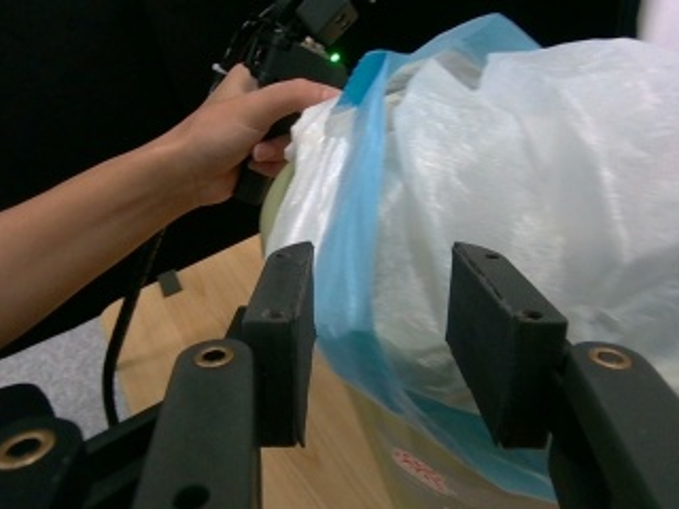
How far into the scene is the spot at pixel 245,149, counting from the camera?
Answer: 30.0 cm
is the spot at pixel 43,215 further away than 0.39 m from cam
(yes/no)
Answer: no
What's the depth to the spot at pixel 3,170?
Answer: 96.3 cm
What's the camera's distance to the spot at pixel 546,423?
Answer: 7.5 cm
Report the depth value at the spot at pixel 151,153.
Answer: 29.5 cm
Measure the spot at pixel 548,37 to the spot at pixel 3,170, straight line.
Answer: 146.4 cm
